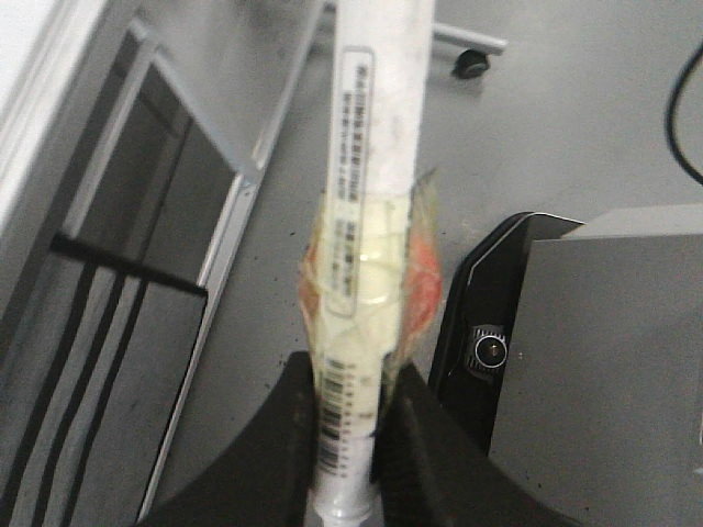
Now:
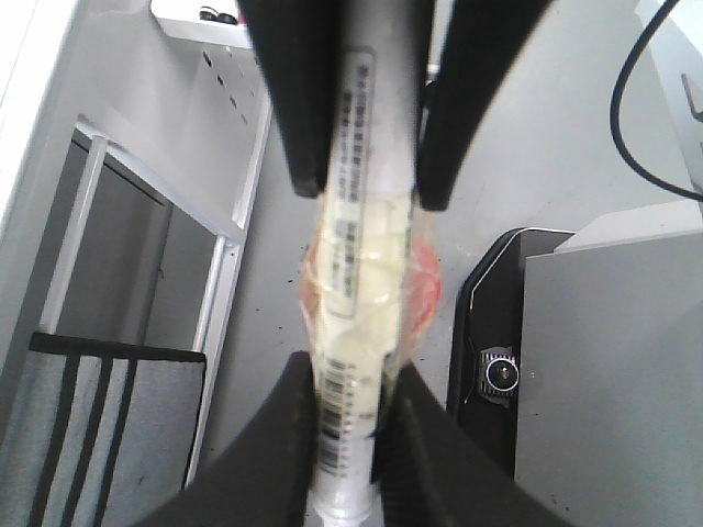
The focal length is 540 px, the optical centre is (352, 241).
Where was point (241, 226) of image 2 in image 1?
[259, 167]
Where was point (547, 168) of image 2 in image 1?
[563, 156]
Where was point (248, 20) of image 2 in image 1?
moved
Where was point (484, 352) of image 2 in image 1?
[476, 328]
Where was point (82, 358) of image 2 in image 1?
[98, 270]
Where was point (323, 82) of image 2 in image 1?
moved
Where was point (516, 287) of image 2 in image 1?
[517, 269]
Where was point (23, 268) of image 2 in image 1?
[58, 166]
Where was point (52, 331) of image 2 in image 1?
[74, 235]
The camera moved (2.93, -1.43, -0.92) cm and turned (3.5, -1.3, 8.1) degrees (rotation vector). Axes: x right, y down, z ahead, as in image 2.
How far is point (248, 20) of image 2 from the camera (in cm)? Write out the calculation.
Same point in image 1: it moved, so can't triangulate
Estimated depth ≈ 7.3 cm
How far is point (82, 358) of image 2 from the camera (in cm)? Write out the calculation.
Same point in image 1: (98, 270)
Lens distortion: small
With the camera's turn undone = (98, 270) rotated by (-3.5, 1.3, -8.1) degrees = (120, 337)
Parallax in x = 120 − 82 = 38 px
Pixels from centre = 120 − 352 = -232 px
Depth = (focal length × move right − pixels from centre × move ahead) / parallax = (540 × 2.93 − (-232) × (-0.92)) / 38 = (1582.2 − 213.44) / 38 = 1368.76 / 38 = 36.0 cm
